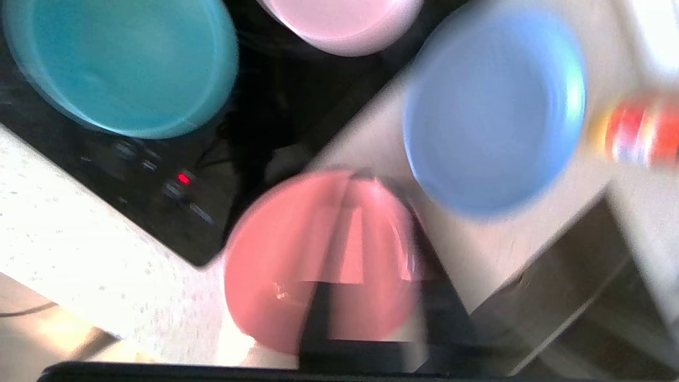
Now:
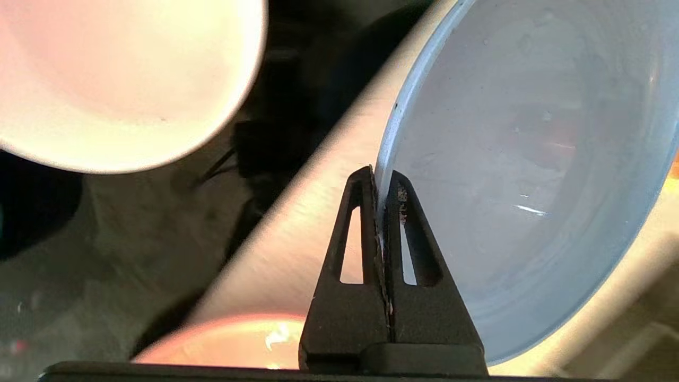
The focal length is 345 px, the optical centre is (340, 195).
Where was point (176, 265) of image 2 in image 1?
[285, 145]
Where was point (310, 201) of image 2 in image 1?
[380, 114]
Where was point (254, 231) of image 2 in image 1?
[340, 129]
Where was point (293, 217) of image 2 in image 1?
[367, 124]
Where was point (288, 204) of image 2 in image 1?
[366, 114]
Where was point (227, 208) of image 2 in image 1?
[325, 110]
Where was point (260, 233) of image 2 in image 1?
[344, 131]
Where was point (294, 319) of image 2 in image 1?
[359, 195]
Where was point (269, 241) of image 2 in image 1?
[349, 138]
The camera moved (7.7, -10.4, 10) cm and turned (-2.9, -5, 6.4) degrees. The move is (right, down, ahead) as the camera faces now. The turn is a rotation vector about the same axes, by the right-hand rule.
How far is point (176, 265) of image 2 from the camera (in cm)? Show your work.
Same point in image 1: (285, 145)
Lens distortion: small
Without the rotation = (285, 145) rotated by (2.9, 5, -6.4) degrees = (309, 132)
Disparity in x = 309 - 176 = 133 px
Pixels from centre = 309 - 340 = -31 px
Depth = (focal length * move right - pixels from centre * move ahead) / disparity = (345 * 7.7 - (-31) * 10) / 133 = (2656.5 - (-310)) / 133 = 2966.5 / 133 = 22.3 cm
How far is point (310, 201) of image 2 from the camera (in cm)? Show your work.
Same point in image 1: (380, 114)
Lens distortion: small
Without the rotation = (380, 114) rotated by (2.9, 5, -6.4) degrees = (401, 88)
Disparity in y = 88 - 201 = -113 px
Pixels from centre = 88 - 195 = -107 px
Depth = (focal length * move down - pixels from centre * move ahead) / disparity = (345 * (-10.4) - (-107) * 10) / (-113) = (-3588 - (-1070)) / (-113) = -2518 / (-113) = 22.3 cm
